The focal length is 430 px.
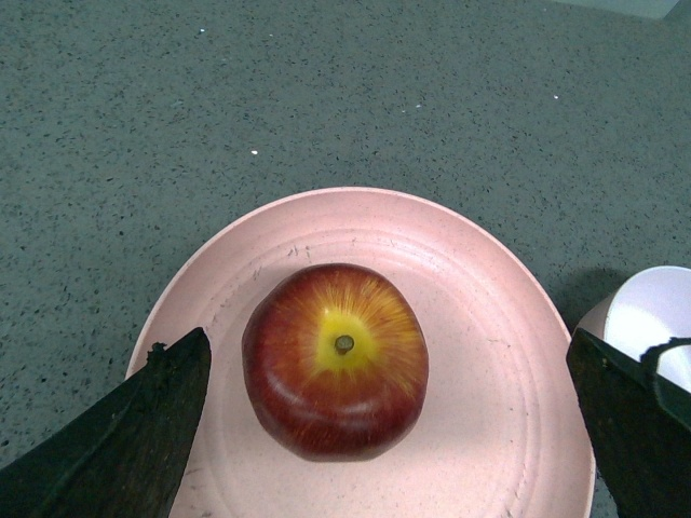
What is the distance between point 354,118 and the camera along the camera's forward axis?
30.2 centimetres

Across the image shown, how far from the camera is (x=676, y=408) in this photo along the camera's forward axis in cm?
7.3

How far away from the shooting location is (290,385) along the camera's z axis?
0.498ft

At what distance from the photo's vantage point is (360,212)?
24.5 centimetres

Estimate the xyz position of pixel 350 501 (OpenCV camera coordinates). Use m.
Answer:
(0.003, 0.111, 0.202)

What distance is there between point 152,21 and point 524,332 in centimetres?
32.4

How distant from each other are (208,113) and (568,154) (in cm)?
26.9

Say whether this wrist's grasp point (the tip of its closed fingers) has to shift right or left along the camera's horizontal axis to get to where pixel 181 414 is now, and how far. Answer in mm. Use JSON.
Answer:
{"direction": "left", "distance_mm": 43}

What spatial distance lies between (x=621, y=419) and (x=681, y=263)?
0.301 meters

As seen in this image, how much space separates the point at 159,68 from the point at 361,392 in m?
0.257

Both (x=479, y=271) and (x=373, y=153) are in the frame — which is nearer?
(x=479, y=271)

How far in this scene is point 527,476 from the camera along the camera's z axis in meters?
0.220

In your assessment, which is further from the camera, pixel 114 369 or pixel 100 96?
pixel 100 96

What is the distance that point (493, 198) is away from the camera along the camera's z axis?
0.983 ft

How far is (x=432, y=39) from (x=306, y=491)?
34.3 cm

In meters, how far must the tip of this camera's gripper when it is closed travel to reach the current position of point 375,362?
0.058

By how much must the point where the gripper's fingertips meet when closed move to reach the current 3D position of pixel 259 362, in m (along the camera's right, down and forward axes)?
(-0.041, 0.017, 0.056)

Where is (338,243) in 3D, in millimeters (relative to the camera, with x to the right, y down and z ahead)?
(-4, -13, 247)

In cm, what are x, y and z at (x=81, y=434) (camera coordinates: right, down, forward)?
(-4.1, 2.7, 6.7)

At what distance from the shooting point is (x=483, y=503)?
21.4 centimetres

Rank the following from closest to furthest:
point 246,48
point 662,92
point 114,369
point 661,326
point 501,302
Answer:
1. point 114,369
2. point 501,302
3. point 661,326
4. point 246,48
5. point 662,92

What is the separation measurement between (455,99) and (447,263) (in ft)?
0.494

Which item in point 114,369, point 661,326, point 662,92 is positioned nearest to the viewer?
point 114,369

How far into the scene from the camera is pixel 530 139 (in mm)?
331

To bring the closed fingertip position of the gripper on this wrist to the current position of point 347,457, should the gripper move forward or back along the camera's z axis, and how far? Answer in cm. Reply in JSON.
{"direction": "forward", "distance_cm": 5.1}

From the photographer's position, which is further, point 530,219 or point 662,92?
point 662,92

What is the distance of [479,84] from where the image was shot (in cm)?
34.5
